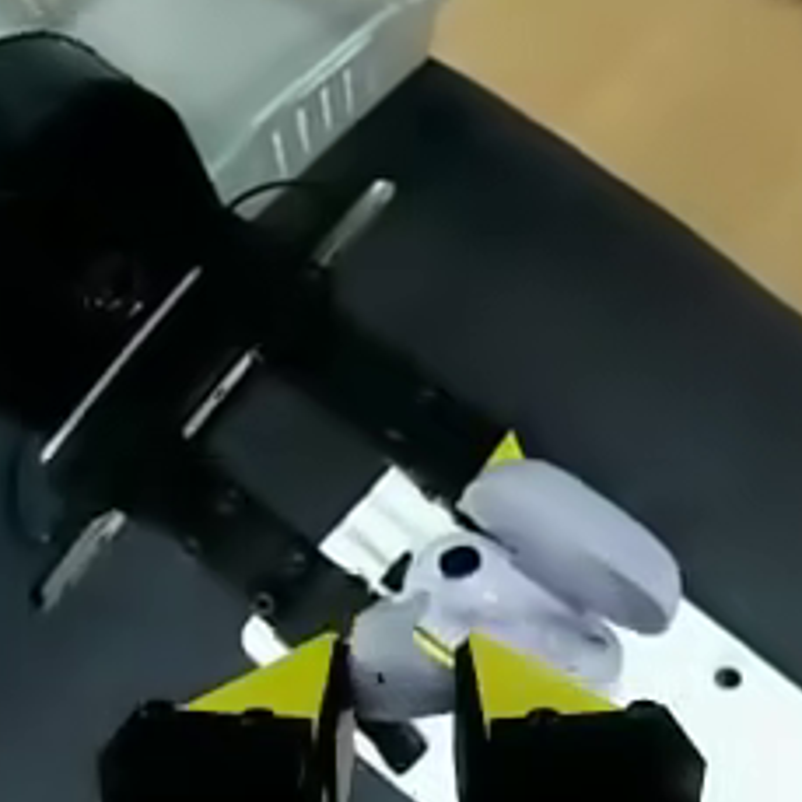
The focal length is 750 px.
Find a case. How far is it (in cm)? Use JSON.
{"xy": [558, 548], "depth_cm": 13.6}
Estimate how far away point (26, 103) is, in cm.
9.7
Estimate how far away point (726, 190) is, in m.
1.327
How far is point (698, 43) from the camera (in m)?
1.462
